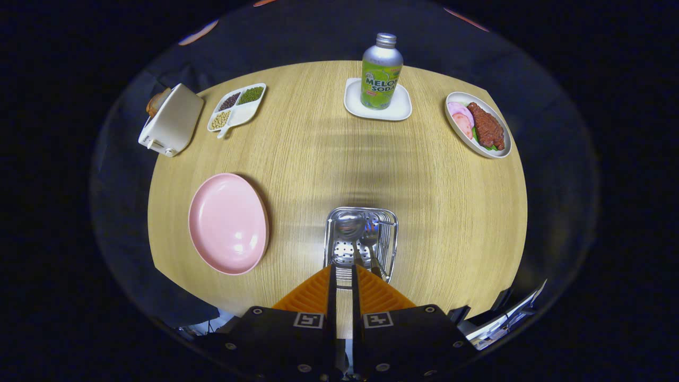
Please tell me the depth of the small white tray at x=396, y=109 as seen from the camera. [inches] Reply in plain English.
Measured from the camera, the small white tray at x=396, y=109 is 11.5 inches away.
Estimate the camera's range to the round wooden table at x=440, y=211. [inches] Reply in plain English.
The round wooden table at x=440, y=211 is at a depth of 10.2 inches.
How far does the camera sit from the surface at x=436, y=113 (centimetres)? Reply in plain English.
Along the camera's viewing axis, the surface at x=436, y=113 is 28.9 centimetres out.
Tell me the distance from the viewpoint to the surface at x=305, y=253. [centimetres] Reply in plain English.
The surface at x=305, y=253 has a depth from the camera of 26.3 centimetres.
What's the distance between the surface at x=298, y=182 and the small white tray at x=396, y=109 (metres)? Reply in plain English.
The surface at x=298, y=182 and the small white tray at x=396, y=109 sit about 0.249 metres from each other.
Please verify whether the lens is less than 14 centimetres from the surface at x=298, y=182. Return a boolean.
False
